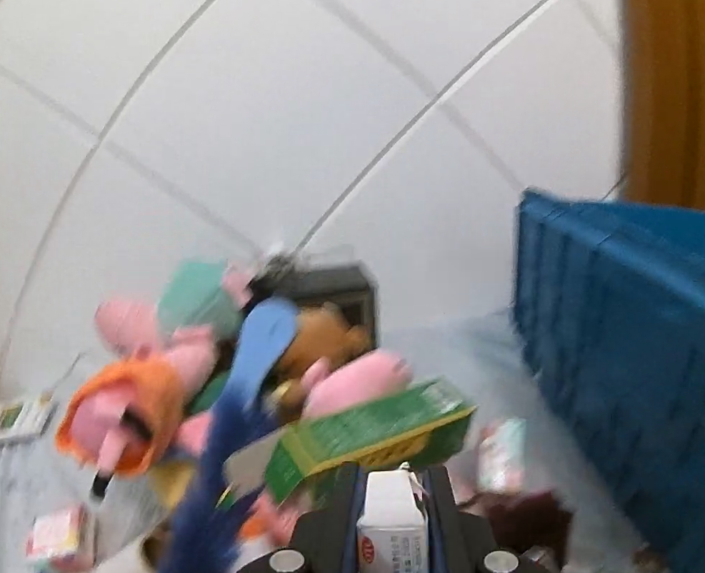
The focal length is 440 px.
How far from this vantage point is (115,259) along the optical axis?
2.392 feet

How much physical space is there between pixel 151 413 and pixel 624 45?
3.518 ft

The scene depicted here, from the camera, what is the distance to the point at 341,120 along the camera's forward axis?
729mm

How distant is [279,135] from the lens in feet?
2.37

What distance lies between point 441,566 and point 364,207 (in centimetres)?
74.4

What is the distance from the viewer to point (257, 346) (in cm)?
43.3

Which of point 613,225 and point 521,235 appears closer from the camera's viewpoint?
point 613,225

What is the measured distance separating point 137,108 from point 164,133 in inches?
2.81

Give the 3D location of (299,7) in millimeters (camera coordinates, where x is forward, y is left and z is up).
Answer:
(648, 99, 489)

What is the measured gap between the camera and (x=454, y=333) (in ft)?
2.71

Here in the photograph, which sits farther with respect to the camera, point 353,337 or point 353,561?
point 353,337

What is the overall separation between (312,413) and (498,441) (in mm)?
186

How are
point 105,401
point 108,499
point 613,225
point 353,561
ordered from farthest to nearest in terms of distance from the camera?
point 108,499 → point 613,225 → point 105,401 → point 353,561

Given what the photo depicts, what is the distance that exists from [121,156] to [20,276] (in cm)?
31.6

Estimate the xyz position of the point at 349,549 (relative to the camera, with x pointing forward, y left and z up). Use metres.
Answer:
(0.080, 0.001, -0.054)

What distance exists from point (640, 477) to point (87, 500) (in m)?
0.64

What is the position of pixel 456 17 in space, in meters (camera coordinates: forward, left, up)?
(0.691, -0.175, 0.510)

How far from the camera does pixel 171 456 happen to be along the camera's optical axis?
38.8 cm

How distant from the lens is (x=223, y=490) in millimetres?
314

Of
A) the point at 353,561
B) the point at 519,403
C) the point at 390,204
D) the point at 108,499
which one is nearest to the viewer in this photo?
the point at 353,561

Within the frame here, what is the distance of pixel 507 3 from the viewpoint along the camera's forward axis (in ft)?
2.26

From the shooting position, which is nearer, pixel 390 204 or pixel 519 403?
pixel 519 403

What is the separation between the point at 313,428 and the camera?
12.58 inches
